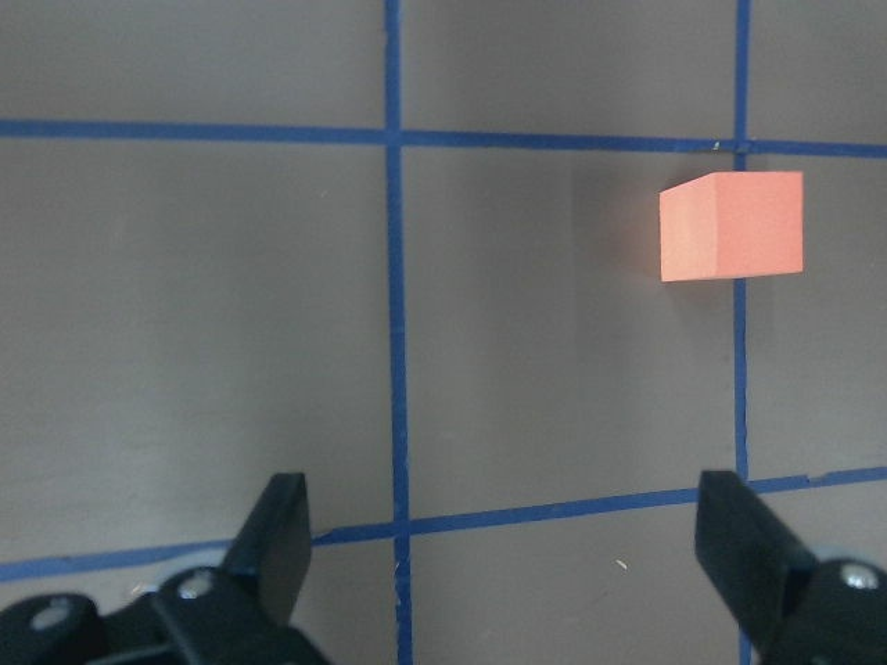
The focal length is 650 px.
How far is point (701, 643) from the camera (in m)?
0.453
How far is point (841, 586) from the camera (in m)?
0.097
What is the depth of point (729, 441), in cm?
45.4
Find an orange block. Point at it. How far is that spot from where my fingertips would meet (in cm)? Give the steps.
Where the fingertips would meet: pixel (501, 487), depth ≈ 15.9 cm
Orange block: pixel (735, 222), depth ≈ 38.3 cm
Ahead = object depth − fingertip depth = 38.3 − 15.9 = 22.4 cm
Right of the fingertips ≈ 15.4 cm
Down from the fingertips ≈ -10.3 cm
Total distance = √(ahead² + right² + down²) = √(22.4² + 15.4² + (-10.3)²) = 29.1 cm
